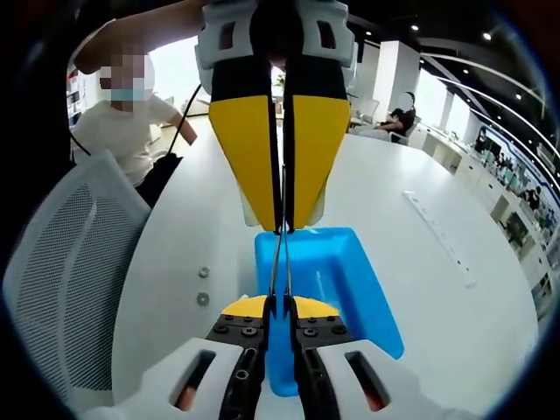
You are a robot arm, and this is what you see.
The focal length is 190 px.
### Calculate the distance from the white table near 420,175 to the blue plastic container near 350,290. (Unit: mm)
577

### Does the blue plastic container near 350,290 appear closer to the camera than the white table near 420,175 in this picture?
yes

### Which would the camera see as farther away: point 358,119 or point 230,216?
point 358,119

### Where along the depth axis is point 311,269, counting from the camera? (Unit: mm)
231

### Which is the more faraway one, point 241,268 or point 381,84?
point 381,84

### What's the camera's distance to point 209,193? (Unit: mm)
336

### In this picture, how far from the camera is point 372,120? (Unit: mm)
2670

